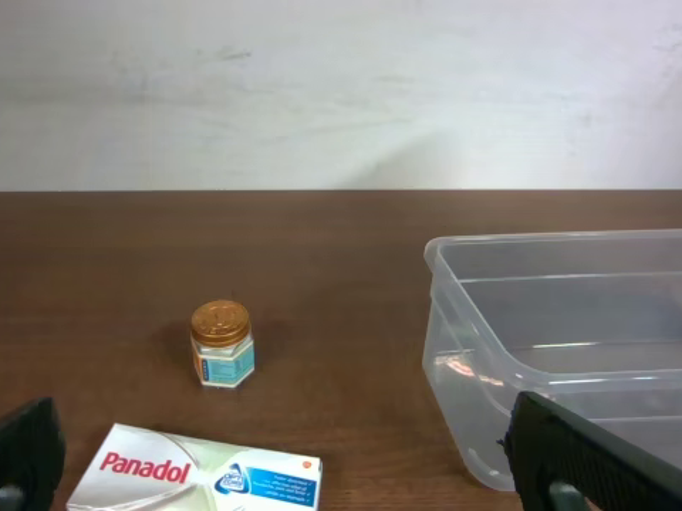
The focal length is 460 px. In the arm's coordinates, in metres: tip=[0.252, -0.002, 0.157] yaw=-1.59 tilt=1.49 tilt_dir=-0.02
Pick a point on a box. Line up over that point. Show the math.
Box: at (157, 470)
Spot straight below the gripper: below the picture
Error right in the picture ≈ -0.066 m
Error up in the picture ≈ 0.084 m
Picture right, in the arm's axes = (cos(yaw), sin(yaw)) = (cos(-1.59), sin(-1.59)) = (-0.019, -1.000)
Picture up, in the arm's axes = (-sin(yaw), cos(yaw)) = (1.000, -0.019)
Move = error right * picture right + error up * picture up = -0.066 * (-0.019, -1.000) + 0.084 * (1.000, -0.019) = (0.085, 0.064) m
New position = tip + move = (0.252, -0.002) + (0.085, 0.064) = (0.337, 0.062) m
Length of the move = sqrt(0.085^2 + 0.064^2) = 0.106 m
Already lined up (within 0.02 m)? 0.106 >= 0.02, so no
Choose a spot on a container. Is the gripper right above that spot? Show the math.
Container: at (590, 318)
Spot straight below the gripper: below the picture
Error right in the picture ≈ 0.233 m
Error up in the picture ≈ 0.216 m
Picture right, in the arm's axes = (cos(yaw), sin(yaw)) = (cos(-1.59), sin(-1.59)) = (-0.019, -1.000)
Picture up, in the arm's axes = (-sin(yaw), cos(yaw)) = (1.000, -0.019)
Move = error right * picture right + error up * picture up = 0.233 * (-0.019, -1.000) + 0.216 * (1.000, -0.019) = (0.212, -0.237) m
New position = tip + move = (0.252, -0.002) + (0.212, -0.237) = (0.464, -0.239) m
Length of the move = sqrt(0.212^2 + (-0.237)^2) = 0.318 m
Lined up (within 0.02 m)? 0.318 >= 0.02, so no
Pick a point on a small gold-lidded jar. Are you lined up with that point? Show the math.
Small gold-lidded jar: at (220, 320)
Spot straight below the gripper: below the picture
Error right in the picture ≈ -0.044 m
Error up in the picture ≈ 0.180 m
Picture right, in the arm's axes = (cos(yaw), sin(yaw)) = (cos(-1.59), sin(-1.59)) = (-0.019, -1.000)
Picture up, in the arm's axes = (-sin(yaw), cos(yaw)) = (1.000, -0.019)
Move = error right * picture right + error up * picture up = -0.044 * (-0.019, -1.000) + 0.180 * (1.000, -0.019) = (0.181, 0.041) m
New position = tip + move = (0.252, -0.002) + (0.181, 0.041) = (0.433, 0.039) m
Length of the move = sqrt(0.181^2 + 0.041^2) = 0.186 m
Lined up (within 0.02 m)? 0.186 >= 0.02, so no
